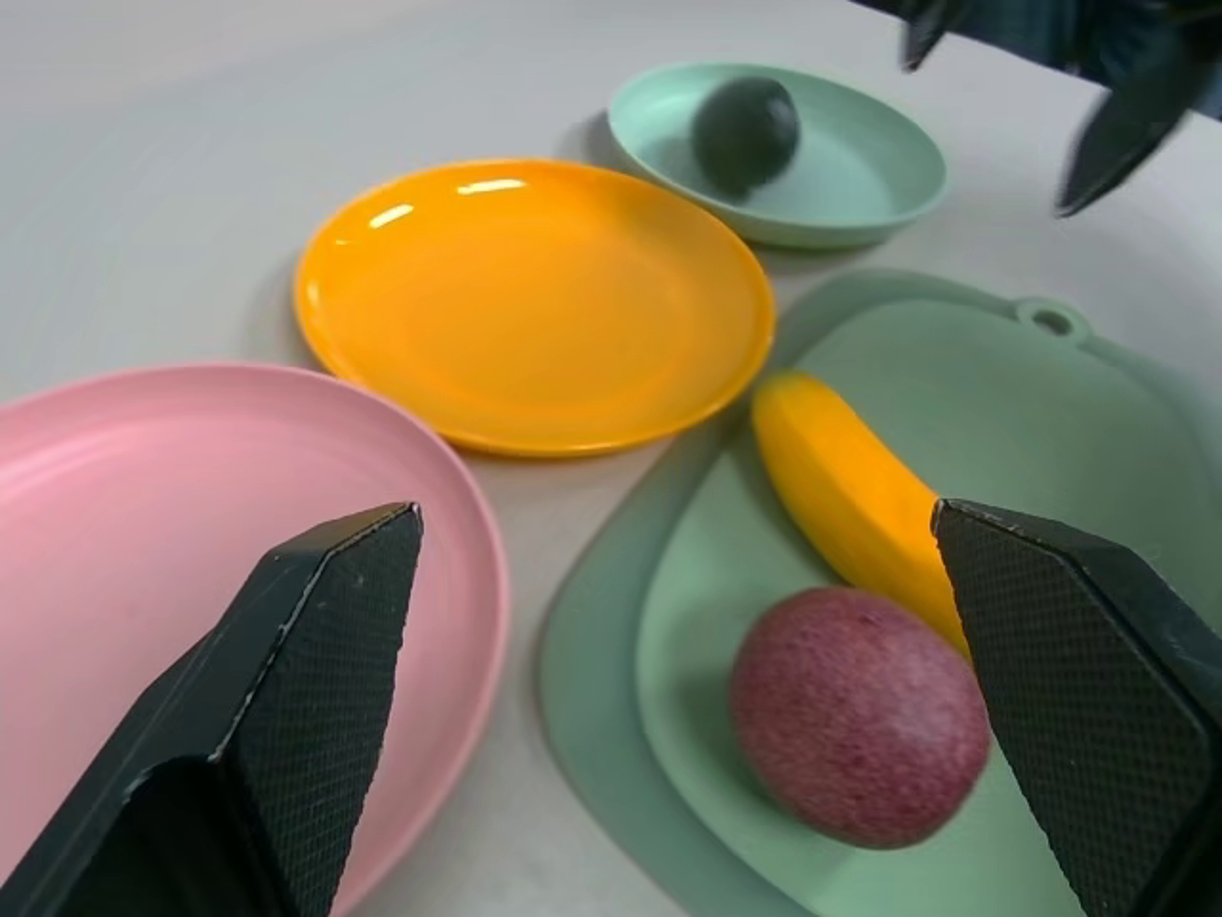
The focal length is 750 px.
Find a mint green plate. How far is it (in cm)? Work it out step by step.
Pixel: (869, 182)
Edge pixels: (603, 114), (938, 198)
Size in the image = sqrt((938 - 603)^2 + (198 - 114)^2) = 345 px
Actual size ≈ 18.4 cm
Distance = focal length * actual size / size in the image = 750 * 18.4 / 345 = 40.0 cm
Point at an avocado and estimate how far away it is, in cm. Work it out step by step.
Pixel: (743, 130)
Edge pixels: (698, 163), (794, 104)
Size in the image = sqrt((794 - 698)^2 + (163 - 104)^2) = 113 px
Actual size ≈ 5.7 cm
Distance = focal length * actual size / size in the image = 750 * 5.7 / 113 = 37.8 cm
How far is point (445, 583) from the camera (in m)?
0.218
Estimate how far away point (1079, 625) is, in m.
0.068
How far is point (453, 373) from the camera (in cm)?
28.9
